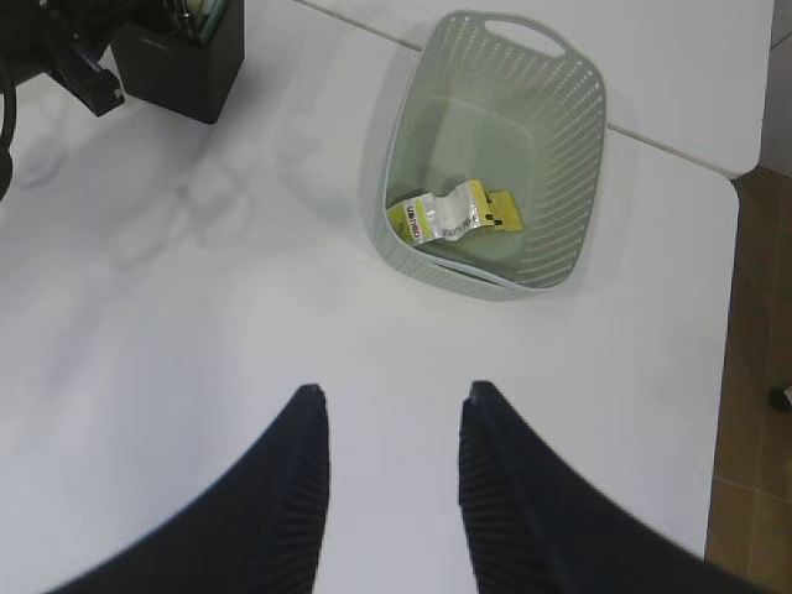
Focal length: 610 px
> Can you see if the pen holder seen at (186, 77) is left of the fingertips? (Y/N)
Y
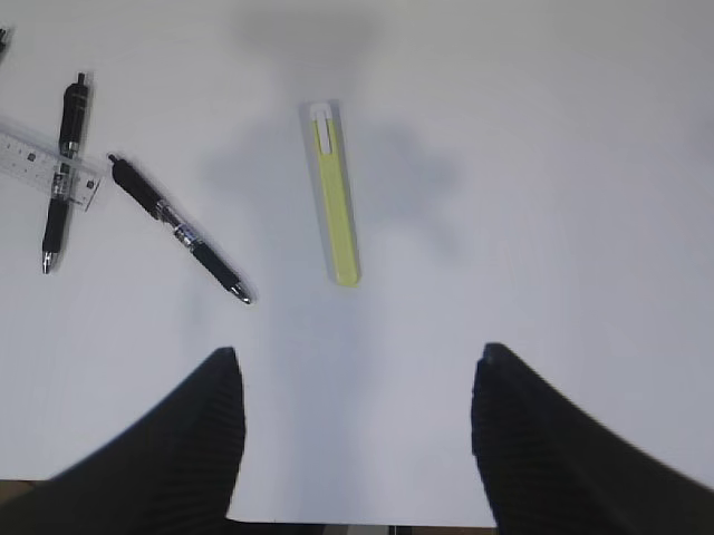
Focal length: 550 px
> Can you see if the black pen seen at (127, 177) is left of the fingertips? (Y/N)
Y
